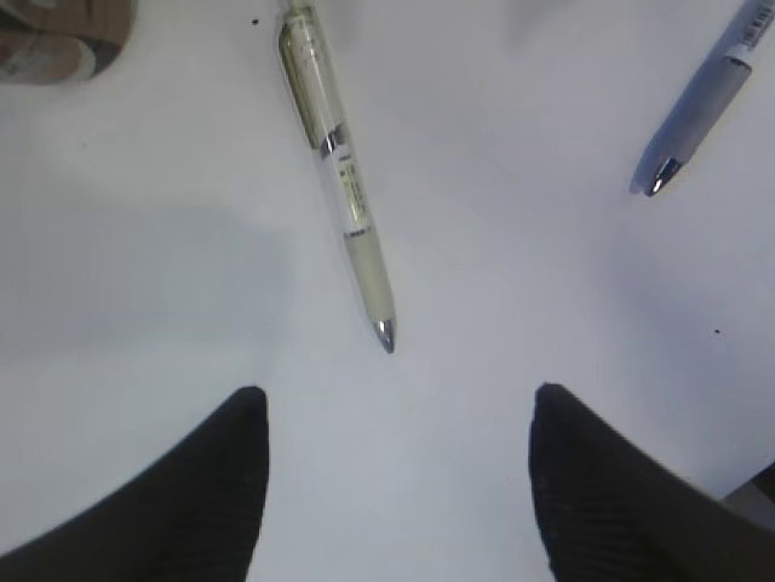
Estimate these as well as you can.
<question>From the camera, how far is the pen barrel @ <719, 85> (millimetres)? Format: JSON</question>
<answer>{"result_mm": 219}</answer>
